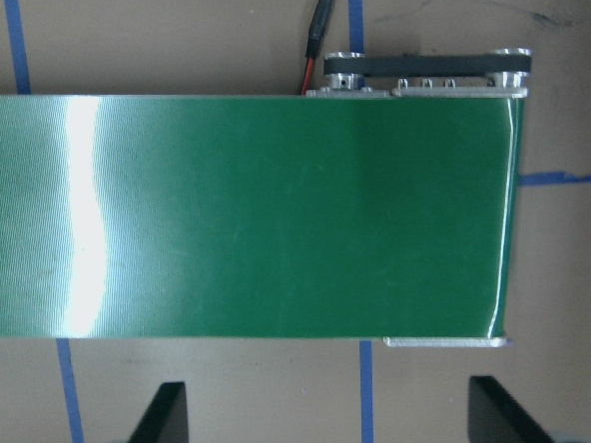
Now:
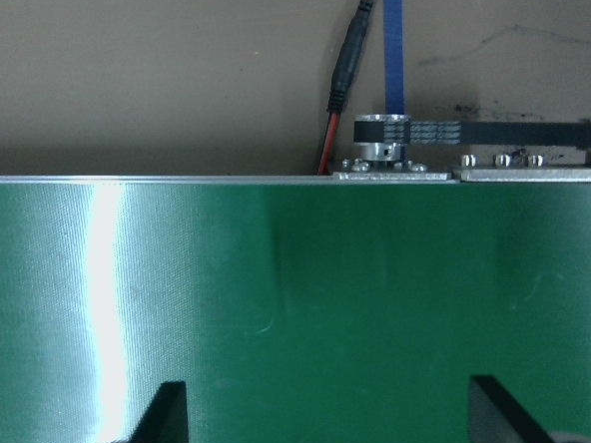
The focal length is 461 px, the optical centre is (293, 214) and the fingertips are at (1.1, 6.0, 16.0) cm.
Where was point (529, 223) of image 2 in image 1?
[444, 126]
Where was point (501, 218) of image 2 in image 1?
[423, 123]
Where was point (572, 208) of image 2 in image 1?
[475, 115]
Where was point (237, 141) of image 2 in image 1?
[237, 78]
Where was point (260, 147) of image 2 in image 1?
[255, 83]
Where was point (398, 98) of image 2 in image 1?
[359, 47]
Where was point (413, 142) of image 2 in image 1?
[366, 72]
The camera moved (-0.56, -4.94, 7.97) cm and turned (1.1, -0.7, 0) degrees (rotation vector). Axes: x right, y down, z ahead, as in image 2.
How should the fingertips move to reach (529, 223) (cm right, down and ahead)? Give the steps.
Same point in image 1: (444, 126)
Lens distortion: small
Corrected for the turn = (444, 126) rotated by (-1.1, 0.7, 0) degrees = (450, 135)
Disparity in y = 135 - 223 = -88 px
Pixels from centre = 135 - 214 = -79 px
Depth = (focal length * move down - pixels from centre * move ahead) / disparity = (461 * (-4.94) - (-79) * 7.97) / (-88) = (-2277.34 - (-629.63)) / (-88) = -1647.71 / (-88) = 18.7 cm
Right of the camera = (x - centre x) * depth / focal length = (529 - 293) * 18.7 / 461 = 9.6 cm
Down from the camera = (y - centre y) * depth / focal length = (223 - 214) * 18.7 / 461 = 0.4 cm
From the fingertips = (right, down, depth) - fingertips = (9.6, 0.4, 18.7) - (1.1, 6.0, 16.0) = (8.5, -5.6, 2.7) cm
Between the fingers? no
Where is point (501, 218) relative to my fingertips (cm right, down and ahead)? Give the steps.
Same point in image 1: (423, 123)
Lens distortion: small
Corrected for the turn = (423, 123) rotated by (-1.1, 0.7, 0) degrees = (429, 132)
Disparity in y = 132 - 218 = -86 px
Pixels from centre = 132 - 214 = -82 px
Depth = (focal length * move down - pixels from centre * move ahead) / disparity = (461 * (-4.94) - (-82) * 7.97) / (-86) = (-2277.34 - (-653.54)) / (-86) = -1623.8 / (-86) = 18.9 cm
Right of the camera = (x - centre x) * depth / focal length = (501 - 293) * 18.9 / 461 = 8.5 cm
Down from the camera = (y - centre y) * depth / focal length = (218 - 214) * 18.9 / 461 = 0.2 cm
From the fingertips = (right, down, depth) - fingertips = (8.5, 0.2, 18.9) - (1.1, 6.0, 16.0) = (7.4, -5.8, 2.9) cm
Between the fingers? no
